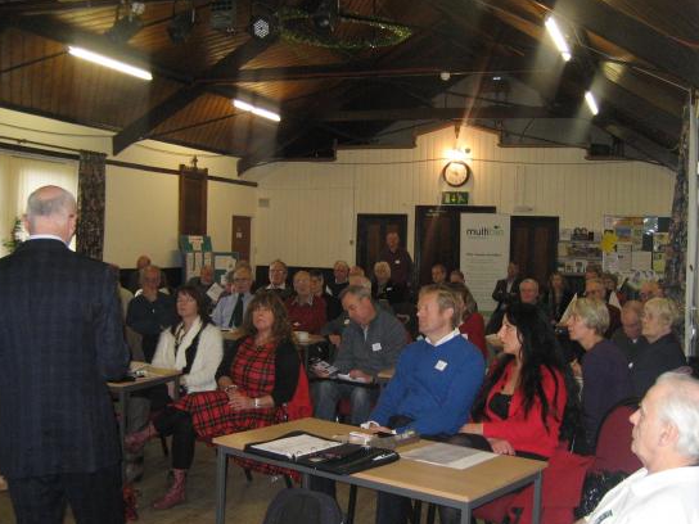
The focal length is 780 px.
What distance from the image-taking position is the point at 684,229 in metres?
6.73

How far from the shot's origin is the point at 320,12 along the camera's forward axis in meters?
6.92

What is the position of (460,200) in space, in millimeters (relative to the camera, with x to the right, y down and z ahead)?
(2049, -1124, 14366)

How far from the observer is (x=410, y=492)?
2.73m

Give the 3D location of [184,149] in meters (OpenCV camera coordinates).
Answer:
(-2.72, -1.85, 12.95)

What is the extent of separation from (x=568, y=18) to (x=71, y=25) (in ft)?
18.6

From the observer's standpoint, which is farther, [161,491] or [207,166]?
[207,166]

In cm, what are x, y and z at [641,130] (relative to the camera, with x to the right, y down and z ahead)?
(421, -190, 1121)

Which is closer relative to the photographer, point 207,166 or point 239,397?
point 239,397

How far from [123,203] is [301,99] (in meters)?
3.85

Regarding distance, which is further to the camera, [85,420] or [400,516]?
[400,516]

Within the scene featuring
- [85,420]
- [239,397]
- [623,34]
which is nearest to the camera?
[85,420]

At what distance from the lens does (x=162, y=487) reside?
4.96 m

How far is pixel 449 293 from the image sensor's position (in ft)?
12.8

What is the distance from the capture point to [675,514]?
6.11ft

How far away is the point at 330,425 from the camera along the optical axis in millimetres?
3686

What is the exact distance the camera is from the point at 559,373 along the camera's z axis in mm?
3483

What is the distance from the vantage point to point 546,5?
6016 mm

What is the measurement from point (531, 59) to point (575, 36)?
3.94 metres

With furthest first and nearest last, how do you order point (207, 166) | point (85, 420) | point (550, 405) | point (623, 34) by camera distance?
point (207, 166)
point (623, 34)
point (550, 405)
point (85, 420)

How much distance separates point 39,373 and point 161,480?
2.80m

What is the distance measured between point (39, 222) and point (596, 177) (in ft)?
40.3

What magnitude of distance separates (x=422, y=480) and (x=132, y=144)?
385 inches
